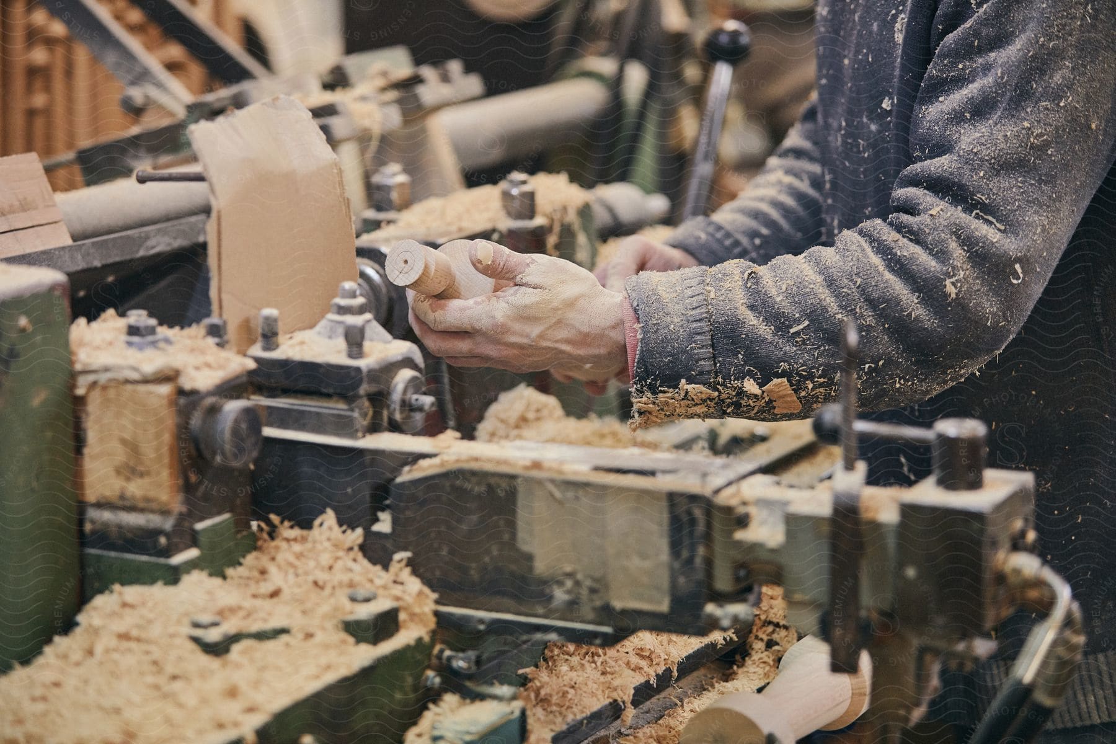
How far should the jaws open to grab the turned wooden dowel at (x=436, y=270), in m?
Just about 0.039m.

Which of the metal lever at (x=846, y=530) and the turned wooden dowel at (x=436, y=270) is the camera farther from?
The turned wooden dowel is the more distant one.

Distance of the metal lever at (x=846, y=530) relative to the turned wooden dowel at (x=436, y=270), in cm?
About 37.2cm, straight-line.

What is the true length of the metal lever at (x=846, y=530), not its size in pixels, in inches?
Somewhere around 9.0in.

